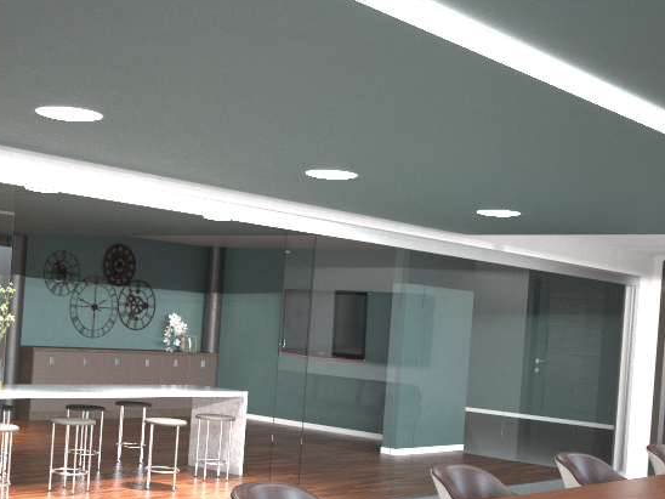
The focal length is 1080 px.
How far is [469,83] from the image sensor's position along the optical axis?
3.19 metres

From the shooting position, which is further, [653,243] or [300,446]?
[653,243]

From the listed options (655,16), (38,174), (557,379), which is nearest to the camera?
(655,16)

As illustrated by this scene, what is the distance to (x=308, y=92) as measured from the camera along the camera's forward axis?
3424 millimetres

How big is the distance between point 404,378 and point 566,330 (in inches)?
97.1

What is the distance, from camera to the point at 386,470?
7.55m

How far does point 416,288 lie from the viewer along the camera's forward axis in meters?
7.80

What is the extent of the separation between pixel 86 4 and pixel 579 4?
3.66 feet

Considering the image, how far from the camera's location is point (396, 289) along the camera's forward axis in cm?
760

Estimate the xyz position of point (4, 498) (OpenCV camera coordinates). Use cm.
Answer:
(-218, 165, 690)

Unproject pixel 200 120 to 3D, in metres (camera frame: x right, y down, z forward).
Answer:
(-0.49, -0.48, 4.00)

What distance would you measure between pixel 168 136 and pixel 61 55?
1.33 m

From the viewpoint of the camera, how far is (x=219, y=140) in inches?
174

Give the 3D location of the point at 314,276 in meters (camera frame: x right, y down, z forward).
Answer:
(-0.11, 0.17, 6.89)

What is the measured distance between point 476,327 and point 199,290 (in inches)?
255

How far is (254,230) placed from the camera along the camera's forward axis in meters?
8.80

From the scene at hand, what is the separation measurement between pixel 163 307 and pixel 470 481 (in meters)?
9.58

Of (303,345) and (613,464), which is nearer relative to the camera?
(303,345)

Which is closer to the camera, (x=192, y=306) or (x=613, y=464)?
(x=613, y=464)

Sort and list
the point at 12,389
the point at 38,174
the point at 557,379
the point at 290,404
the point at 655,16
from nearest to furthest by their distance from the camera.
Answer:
the point at 655,16 → the point at 38,174 → the point at 290,404 → the point at 12,389 → the point at 557,379

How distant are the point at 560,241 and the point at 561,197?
3.76m

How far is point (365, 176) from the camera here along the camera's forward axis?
526 centimetres

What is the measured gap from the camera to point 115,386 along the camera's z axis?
27.3 feet
